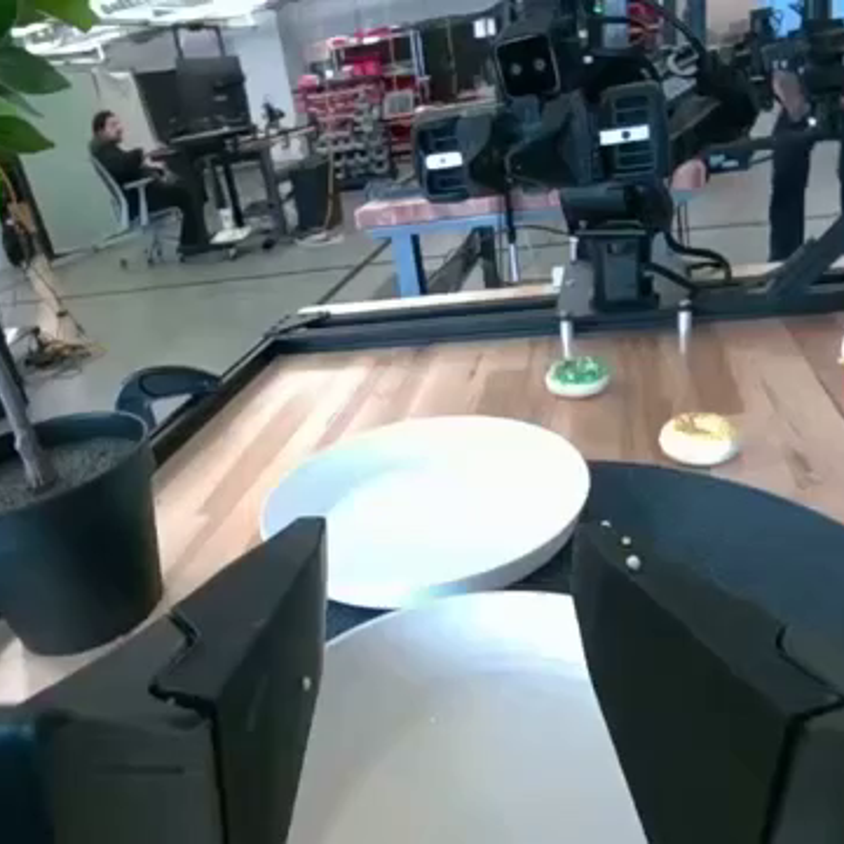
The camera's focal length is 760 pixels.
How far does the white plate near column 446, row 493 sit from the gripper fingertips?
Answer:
37.4cm.
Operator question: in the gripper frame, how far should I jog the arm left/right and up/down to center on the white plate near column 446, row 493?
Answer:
2.0cm right / 14.7cm down.
